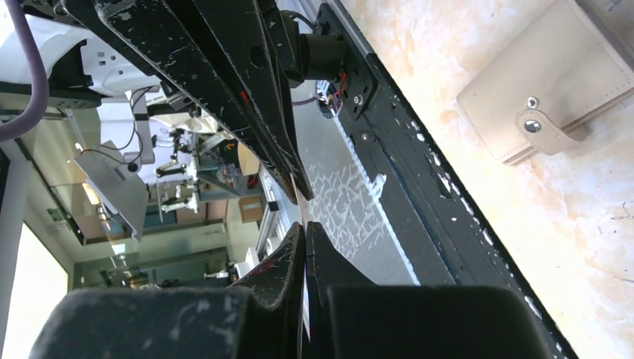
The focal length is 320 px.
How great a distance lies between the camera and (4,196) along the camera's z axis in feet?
11.989

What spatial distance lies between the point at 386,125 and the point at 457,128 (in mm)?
111

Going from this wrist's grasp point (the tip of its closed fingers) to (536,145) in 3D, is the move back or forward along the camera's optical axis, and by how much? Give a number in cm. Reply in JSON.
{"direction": "forward", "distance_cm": 7.2}

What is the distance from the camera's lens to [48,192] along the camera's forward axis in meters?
4.382

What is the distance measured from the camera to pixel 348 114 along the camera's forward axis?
48.3cm

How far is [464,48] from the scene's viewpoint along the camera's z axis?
0.293 meters

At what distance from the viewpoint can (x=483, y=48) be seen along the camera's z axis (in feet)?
0.905

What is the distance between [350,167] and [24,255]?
525.5cm

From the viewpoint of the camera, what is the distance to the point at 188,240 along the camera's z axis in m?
5.518

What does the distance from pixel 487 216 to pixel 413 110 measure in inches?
5.79

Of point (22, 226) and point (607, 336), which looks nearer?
point (607, 336)

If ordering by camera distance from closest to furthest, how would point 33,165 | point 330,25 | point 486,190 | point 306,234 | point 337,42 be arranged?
point 306,234 < point 486,190 < point 337,42 < point 330,25 < point 33,165

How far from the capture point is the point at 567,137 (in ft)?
0.674

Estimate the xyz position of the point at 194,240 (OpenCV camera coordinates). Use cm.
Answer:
(-210.2, 100.8, 553.7)

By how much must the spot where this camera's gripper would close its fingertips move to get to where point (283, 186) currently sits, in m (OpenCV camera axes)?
(-0.014, -0.018, 0.022)

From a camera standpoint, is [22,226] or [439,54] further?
[22,226]

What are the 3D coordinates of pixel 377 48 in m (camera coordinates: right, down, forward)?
(0.077, -0.169, 0.411)

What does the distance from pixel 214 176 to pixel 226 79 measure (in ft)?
12.575

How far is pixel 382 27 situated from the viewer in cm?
39.5

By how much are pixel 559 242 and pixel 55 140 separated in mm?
4999

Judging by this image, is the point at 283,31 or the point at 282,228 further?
the point at 282,228

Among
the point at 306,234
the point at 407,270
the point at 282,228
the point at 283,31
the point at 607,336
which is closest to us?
the point at 306,234

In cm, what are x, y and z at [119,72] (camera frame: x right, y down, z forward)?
(-24.0, -13.2, 38.7)

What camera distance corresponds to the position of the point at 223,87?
0.138 metres

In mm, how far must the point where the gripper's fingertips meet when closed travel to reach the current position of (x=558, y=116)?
192

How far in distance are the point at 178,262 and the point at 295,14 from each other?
219.49 inches

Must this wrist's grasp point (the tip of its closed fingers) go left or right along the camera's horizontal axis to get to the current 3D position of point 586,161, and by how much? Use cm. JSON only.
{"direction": "right", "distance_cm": 18.7}
